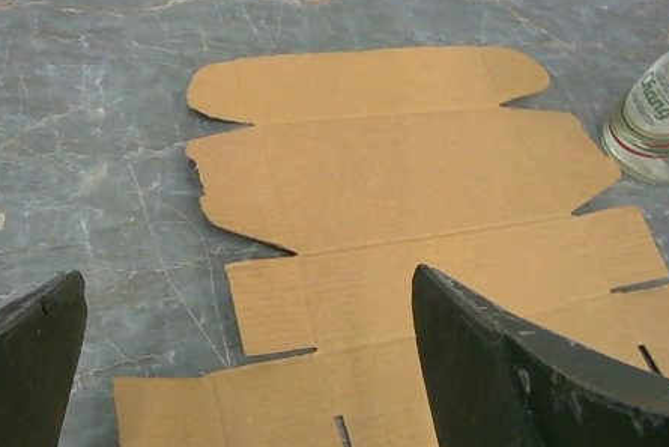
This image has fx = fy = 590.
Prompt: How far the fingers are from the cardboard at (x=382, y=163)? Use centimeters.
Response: 22.0 cm

